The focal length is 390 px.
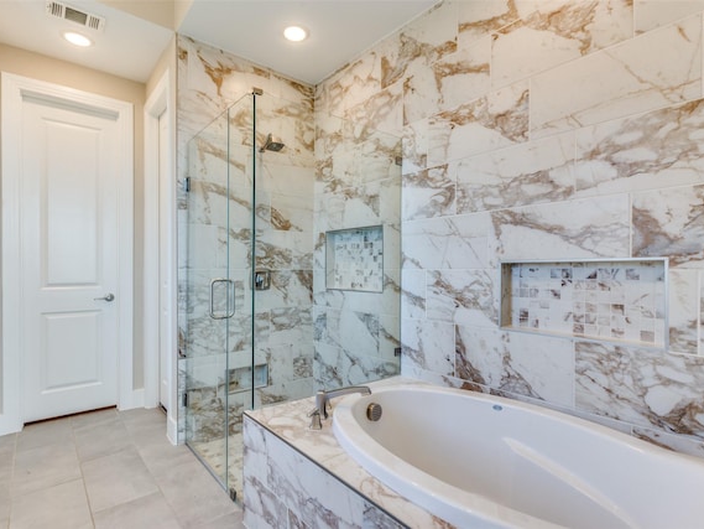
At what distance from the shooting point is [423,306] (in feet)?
6.98

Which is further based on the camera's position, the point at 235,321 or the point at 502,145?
the point at 235,321

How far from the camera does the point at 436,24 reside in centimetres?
208

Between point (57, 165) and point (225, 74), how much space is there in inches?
54.5

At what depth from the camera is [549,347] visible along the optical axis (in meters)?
1.62

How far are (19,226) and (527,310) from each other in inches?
125

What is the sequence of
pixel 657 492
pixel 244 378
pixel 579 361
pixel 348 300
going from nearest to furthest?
pixel 657 492, pixel 579 361, pixel 244 378, pixel 348 300

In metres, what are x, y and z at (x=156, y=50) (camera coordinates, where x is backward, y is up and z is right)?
(-2.58, 1.41, -1.29)

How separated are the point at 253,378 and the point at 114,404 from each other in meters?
1.67

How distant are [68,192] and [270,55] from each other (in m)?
1.75

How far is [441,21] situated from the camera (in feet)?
6.73

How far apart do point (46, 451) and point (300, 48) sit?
9.58 feet

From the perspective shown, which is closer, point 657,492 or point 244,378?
point 657,492

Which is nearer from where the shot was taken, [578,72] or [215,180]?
[578,72]

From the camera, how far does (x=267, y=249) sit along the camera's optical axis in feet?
7.64

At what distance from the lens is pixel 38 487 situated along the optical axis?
1.95 metres

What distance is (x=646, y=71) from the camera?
4.47 ft

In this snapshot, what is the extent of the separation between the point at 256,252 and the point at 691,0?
203 centimetres

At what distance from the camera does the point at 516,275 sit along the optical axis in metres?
1.78

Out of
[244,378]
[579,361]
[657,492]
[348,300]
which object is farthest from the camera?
[348,300]

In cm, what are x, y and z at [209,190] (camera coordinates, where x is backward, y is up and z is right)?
(-235, 45, -86)

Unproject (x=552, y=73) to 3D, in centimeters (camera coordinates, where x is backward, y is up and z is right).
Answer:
(-161, 79, 83)

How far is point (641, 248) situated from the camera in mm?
1373
